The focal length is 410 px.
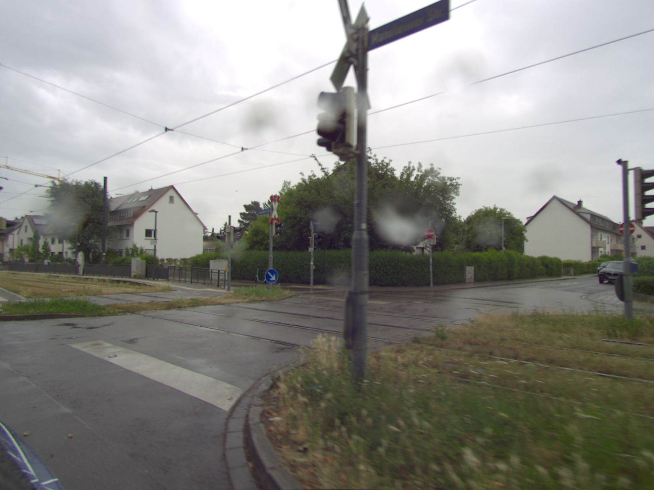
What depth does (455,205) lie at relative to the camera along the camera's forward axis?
26.4m

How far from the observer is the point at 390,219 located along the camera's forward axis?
27.0 m

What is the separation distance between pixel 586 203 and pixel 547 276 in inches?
842

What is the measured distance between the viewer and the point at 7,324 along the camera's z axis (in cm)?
888

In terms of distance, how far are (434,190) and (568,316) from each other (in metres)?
16.5

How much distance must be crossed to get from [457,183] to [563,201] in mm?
49616

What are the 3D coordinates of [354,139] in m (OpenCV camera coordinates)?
(0.28, -1.01, 4.01)

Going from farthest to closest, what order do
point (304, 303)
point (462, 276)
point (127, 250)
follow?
1. point (127, 250)
2. point (462, 276)
3. point (304, 303)

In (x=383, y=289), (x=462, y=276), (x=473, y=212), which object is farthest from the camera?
(x=473, y=212)

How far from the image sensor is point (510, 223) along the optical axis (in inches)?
1458

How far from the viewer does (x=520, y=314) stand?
1012 centimetres

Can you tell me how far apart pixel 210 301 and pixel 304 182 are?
14.9 m

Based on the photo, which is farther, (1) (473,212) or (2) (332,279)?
(1) (473,212)

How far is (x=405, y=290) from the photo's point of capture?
23518 mm

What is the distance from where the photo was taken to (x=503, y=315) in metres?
9.86

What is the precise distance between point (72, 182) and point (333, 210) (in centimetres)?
4756

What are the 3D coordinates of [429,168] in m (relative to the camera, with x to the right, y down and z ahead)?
(6.37, -4.59, 25.06)

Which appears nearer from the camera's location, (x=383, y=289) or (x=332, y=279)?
(x=383, y=289)

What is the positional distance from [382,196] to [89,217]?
46.0m

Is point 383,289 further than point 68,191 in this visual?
No

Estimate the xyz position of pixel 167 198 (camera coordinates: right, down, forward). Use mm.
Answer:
(-23101, -6608, 60043)

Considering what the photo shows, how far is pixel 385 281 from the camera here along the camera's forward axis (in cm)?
2350

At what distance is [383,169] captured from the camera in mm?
25106
